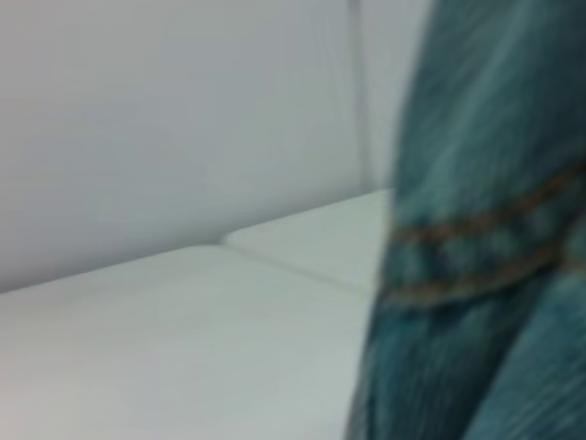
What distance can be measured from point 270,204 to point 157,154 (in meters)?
0.126

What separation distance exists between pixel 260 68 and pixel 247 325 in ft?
0.897

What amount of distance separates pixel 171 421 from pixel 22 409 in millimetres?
87

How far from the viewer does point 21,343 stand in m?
0.593

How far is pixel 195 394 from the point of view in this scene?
1.624 ft

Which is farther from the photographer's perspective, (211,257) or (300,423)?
(211,257)

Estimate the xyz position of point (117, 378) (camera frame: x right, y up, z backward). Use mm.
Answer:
(-101, -92, -526)

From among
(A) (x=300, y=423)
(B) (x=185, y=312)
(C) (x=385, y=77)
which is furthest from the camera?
(C) (x=385, y=77)

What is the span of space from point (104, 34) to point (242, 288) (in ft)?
0.721

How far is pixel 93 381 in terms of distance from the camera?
1.718 feet

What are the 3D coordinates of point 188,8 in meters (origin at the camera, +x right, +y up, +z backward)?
(-0.083, 0.169, -0.729)

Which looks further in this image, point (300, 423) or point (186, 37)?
point (186, 37)

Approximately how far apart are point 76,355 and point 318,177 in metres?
0.343

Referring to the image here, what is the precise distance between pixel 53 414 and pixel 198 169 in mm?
323

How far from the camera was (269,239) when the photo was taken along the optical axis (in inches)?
30.98

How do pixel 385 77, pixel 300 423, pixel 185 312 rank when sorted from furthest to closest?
1. pixel 385 77
2. pixel 185 312
3. pixel 300 423

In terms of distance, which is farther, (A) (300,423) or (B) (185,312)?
(B) (185,312)

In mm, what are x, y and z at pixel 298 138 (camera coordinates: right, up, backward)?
(5, 75, -821)

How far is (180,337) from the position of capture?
58.2 centimetres

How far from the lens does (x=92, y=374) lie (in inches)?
21.10

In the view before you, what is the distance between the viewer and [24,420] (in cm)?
48.2

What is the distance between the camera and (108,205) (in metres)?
0.732

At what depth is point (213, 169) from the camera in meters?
0.777
